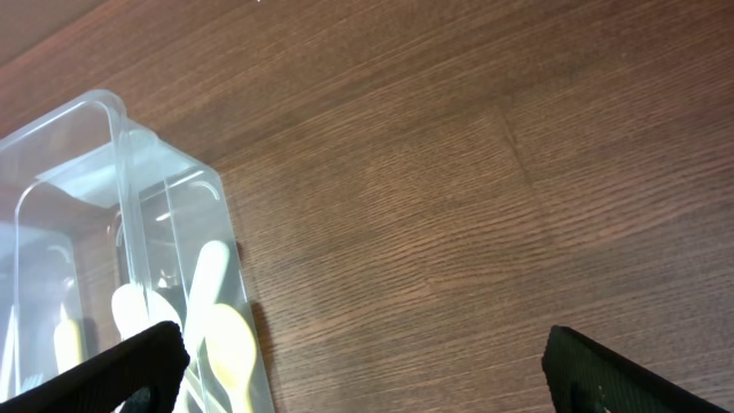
Looking at this photo, what's the depth of the spot at pixel column 104, row 313?
28.5 centimeters
Looking at this photo, what's the depth of the spot at pixel column 708, row 93?
20.4 centimeters
Looking at this photo, what's the depth of the spot at pixel column 260, row 224?
26.4 centimeters
Looking at this photo, what's the depth of the spot at pixel column 576, row 31?
23.3 centimeters
Looking at this photo, what's the depth of the spot at pixel column 582, row 240?
20.5 centimeters
